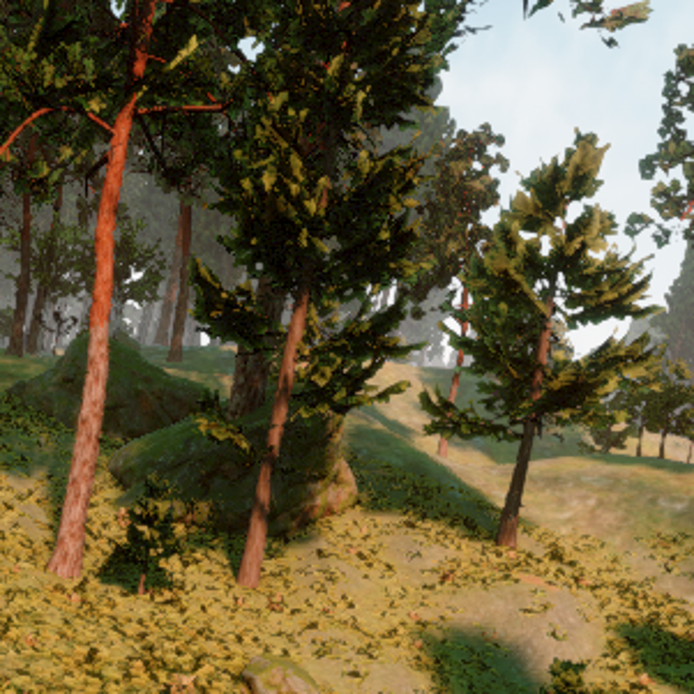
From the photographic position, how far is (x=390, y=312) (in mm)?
23875

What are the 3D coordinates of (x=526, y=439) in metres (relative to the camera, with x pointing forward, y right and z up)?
(32.32, 7.19, -4.10)

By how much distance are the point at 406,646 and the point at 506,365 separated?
42.8 ft

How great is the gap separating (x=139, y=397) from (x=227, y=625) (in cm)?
1891

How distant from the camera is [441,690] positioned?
19687mm

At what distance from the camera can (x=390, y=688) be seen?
18.9 m

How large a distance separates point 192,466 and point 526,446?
13.9m

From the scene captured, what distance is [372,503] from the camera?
111 ft

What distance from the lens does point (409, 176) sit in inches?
1015

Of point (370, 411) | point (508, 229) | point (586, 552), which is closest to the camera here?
point (508, 229)

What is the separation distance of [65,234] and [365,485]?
38196 mm

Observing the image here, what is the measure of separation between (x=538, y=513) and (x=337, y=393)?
21009 mm

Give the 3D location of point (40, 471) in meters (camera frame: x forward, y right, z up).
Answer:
(28.86, -12.83, -5.18)

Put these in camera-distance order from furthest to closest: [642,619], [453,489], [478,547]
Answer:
[453,489] → [478,547] → [642,619]

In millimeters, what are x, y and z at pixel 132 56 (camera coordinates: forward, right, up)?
(22120, -6281, 8119)

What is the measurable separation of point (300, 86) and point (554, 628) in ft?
62.7

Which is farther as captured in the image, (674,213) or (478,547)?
(674,213)

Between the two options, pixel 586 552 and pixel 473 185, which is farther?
pixel 473 185

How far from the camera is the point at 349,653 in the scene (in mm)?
19941

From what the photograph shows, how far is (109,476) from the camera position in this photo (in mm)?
30665

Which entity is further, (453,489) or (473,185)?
(473,185)

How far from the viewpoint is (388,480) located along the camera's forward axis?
37.0 m

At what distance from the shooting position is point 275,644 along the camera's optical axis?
777 inches
